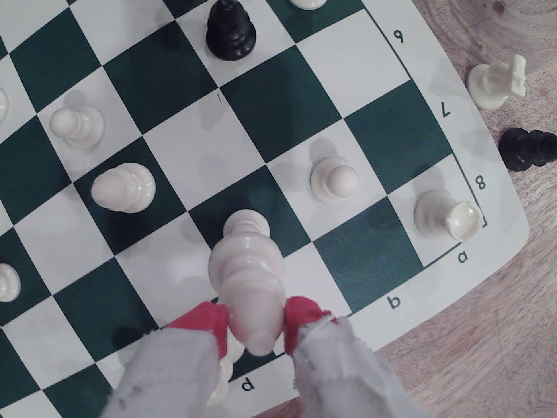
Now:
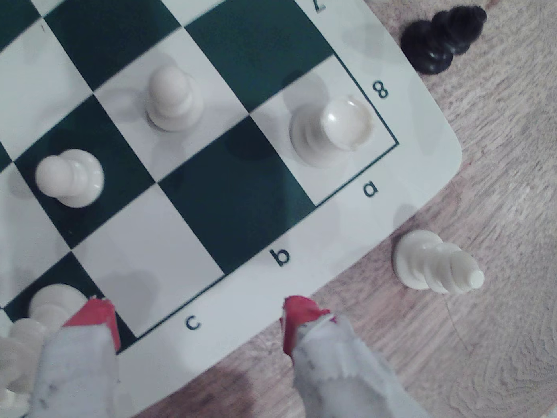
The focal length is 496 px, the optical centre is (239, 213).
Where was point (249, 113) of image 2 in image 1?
[387, 195]
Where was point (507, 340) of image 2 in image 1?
[537, 371]
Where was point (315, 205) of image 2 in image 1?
[424, 266]
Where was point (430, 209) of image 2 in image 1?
[501, 272]
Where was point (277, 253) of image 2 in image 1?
[391, 299]
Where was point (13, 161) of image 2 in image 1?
[187, 211]
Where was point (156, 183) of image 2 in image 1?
[311, 242]
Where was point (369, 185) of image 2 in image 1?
[462, 254]
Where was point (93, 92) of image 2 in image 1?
[266, 163]
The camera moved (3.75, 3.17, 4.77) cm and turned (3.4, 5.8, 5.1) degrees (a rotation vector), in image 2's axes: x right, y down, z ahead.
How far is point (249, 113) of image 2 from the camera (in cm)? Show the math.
Match in image 1: (387, 195)
Lens distortion: small
With the camera's turn undone = (387, 195) rotated by (-3.4, -5.8, -5.1) degrees = (333, 214)
Disparity in y = 214 - 113 = 101 px
Pixels from centre = 214 - 213 = 1 px
Depth = (focal length × move down - pixels from centre × move ahead) / disparity = (496 × 3.17 - 1 × 4.77) / 101 = (1572.32 - 4.77) / 101 = 1567.55 / 101 = 15.5 cm
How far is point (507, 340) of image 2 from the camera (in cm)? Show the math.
Match in image 1: (537, 371)
Lens distortion: too large to triangulate
Estimated depth ≈ 16.7 cm
